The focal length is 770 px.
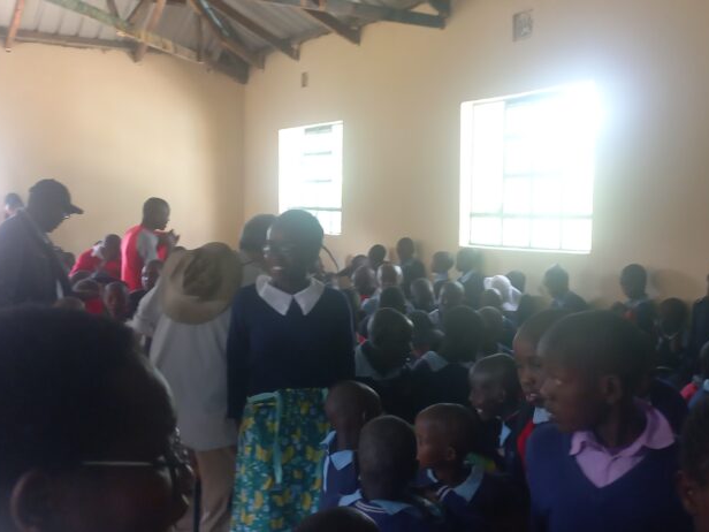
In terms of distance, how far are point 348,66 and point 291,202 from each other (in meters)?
2.38

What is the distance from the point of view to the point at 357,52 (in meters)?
9.11

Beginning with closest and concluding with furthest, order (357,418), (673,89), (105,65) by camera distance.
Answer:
(357,418) < (673,89) < (105,65)

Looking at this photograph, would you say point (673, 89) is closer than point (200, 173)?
Yes

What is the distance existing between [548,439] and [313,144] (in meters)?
8.93

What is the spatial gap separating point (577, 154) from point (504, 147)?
90 centimetres

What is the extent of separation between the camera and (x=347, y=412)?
2318mm

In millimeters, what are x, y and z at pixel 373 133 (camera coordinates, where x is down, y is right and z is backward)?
(-1536, 221, -8888)

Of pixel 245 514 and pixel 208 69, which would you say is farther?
pixel 208 69

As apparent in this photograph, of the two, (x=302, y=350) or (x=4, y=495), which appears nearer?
(x=4, y=495)

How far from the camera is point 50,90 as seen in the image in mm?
10444

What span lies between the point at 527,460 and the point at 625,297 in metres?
4.63

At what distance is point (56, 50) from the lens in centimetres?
1043

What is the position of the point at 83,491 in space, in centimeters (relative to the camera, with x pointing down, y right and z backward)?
(24, -28, -81)

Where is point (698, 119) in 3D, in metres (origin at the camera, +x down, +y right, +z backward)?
(-1.05, 2.46, -5.44)

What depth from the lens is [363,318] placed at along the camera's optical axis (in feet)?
15.3

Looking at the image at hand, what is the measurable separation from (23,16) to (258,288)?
8796 millimetres

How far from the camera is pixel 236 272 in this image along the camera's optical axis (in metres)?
2.85

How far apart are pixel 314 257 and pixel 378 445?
81 cm

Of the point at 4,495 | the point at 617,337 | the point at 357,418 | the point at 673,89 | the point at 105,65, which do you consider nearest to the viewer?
the point at 4,495

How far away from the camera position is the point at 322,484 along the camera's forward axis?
92.8 inches

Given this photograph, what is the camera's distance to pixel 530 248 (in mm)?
6946

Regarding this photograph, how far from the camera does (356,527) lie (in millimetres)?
1470
